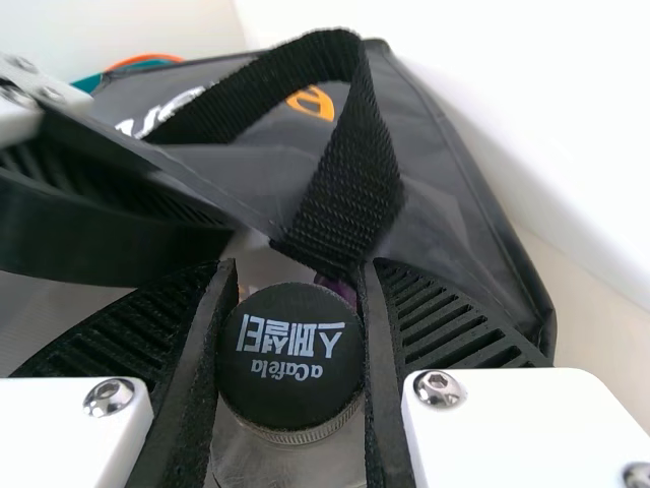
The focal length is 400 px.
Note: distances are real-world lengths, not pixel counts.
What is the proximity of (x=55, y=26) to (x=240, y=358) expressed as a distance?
0.788 meters

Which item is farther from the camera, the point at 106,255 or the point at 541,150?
the point at 541,150

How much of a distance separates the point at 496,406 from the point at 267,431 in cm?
5.1

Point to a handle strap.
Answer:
(341, 194)

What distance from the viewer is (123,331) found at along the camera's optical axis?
84 millimetres

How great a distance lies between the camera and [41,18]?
0.627 metres

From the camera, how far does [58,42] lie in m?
0.657

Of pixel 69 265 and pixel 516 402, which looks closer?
pixel 516 402

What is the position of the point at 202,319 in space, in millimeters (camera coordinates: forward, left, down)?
(90, 28, 17)

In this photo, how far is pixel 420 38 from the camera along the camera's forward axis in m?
0.374

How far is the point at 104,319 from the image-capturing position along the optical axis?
8.7 centimetres

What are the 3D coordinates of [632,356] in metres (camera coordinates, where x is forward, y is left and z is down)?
(0.288, -0.224, 0.082)

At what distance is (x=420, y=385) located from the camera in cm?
6.5

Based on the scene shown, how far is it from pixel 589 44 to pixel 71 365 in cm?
31.8

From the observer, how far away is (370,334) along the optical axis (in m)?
0.084

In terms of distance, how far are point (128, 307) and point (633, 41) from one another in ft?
0.974

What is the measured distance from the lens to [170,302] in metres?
0.095
